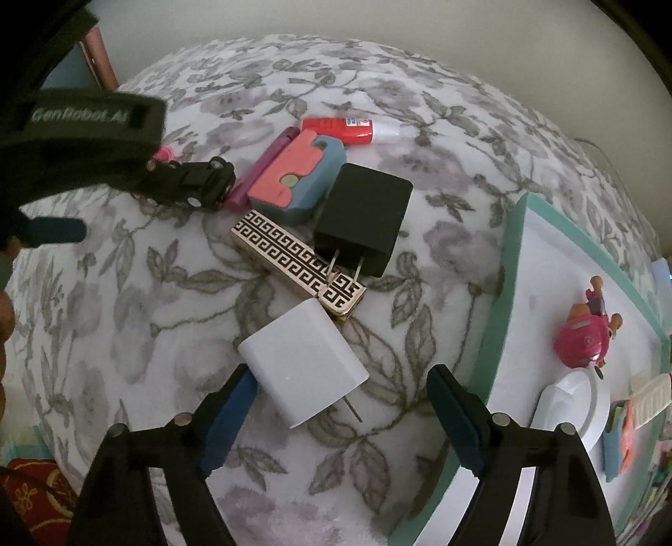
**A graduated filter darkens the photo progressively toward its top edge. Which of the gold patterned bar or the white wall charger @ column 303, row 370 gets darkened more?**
The gold patterned bar

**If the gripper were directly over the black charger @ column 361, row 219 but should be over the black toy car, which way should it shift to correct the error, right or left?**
Left

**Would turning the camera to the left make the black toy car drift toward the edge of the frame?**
No

